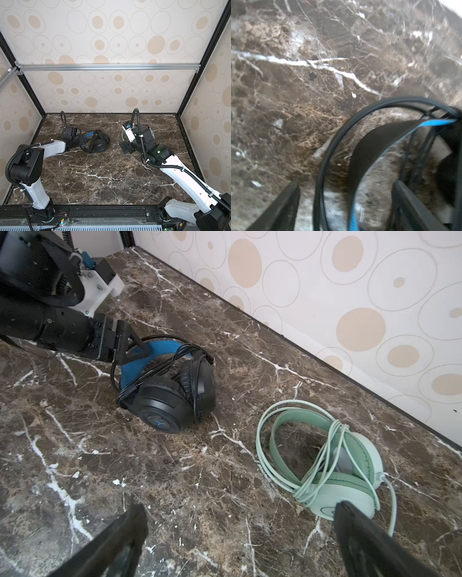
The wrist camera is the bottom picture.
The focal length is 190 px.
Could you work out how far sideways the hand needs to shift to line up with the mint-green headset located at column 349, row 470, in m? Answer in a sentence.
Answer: Relative to the jaws, the side-to-side position of the mint-green headset located at column 349, row 470 is 0.18 m right.
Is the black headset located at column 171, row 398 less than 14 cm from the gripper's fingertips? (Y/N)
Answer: N.
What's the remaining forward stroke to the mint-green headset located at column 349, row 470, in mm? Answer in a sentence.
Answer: Moving straight along its axis, the tool tip reaches the level of the mint-green headset located at column 349, row 470 after 170 mm.
